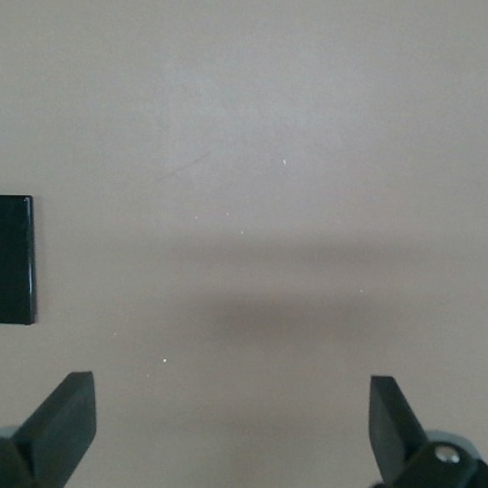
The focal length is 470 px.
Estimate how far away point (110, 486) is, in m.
0.591
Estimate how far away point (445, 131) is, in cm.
54.5
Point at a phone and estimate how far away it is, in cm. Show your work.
Pixel: (1, 217)
Endpoints: (1, 195), (4, 324)
Size in pixels = √((4 - 1)² + (324 - 195)²) = 129 px
Real size ≈ 15.8 cm
Distance = focal length × real size / size in pixels = 470 × 15.8 / 129 = 57.6 cm
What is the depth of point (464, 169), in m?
0.550
